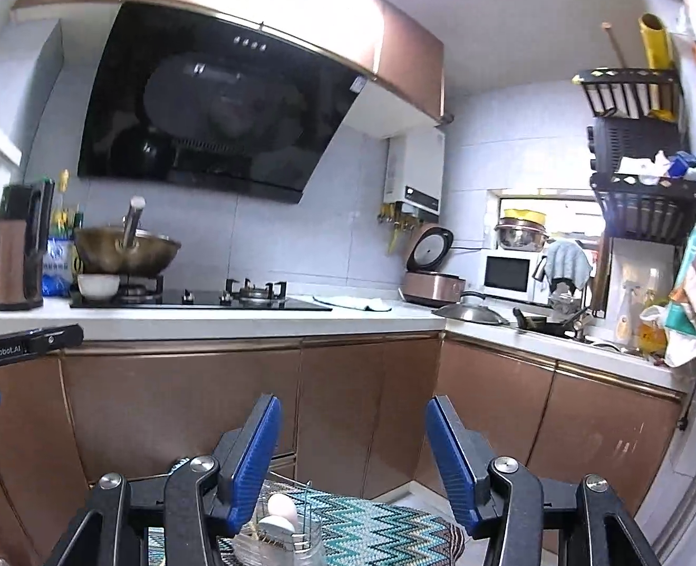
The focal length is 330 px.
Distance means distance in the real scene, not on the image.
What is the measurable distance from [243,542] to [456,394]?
0.935m

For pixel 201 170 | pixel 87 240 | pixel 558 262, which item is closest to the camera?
pixel 87 240

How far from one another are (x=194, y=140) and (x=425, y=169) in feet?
3.969

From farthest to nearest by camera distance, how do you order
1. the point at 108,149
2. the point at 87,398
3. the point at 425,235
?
the point at 425,235
the point at 108,149
the point at 87,398

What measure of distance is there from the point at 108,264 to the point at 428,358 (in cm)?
106.1

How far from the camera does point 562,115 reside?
50.92 inches

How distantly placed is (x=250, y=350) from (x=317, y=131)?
821mm

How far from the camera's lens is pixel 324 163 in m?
1.446

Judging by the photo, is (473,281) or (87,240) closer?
(87,240)

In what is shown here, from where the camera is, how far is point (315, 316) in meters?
0.833

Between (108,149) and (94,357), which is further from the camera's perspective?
(108,149)

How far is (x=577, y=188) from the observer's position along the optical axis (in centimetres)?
126.9

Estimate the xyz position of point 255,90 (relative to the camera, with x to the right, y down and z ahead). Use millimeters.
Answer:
(-285, -604, 855)

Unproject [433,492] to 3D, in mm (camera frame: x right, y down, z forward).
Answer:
(355, 852, 1103)

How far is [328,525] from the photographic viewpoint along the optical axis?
0.474 m

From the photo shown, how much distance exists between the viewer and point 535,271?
3.798 feet

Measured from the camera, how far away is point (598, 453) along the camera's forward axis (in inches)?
25.63

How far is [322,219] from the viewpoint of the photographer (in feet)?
4.828

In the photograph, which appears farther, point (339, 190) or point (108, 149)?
point (339, 190)

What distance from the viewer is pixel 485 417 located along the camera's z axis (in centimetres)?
98.6

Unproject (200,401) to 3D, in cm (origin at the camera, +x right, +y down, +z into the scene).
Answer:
(-32.8, 25.3, 62.8)

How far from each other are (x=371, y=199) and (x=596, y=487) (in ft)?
5.424

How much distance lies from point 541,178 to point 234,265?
153.5 cm
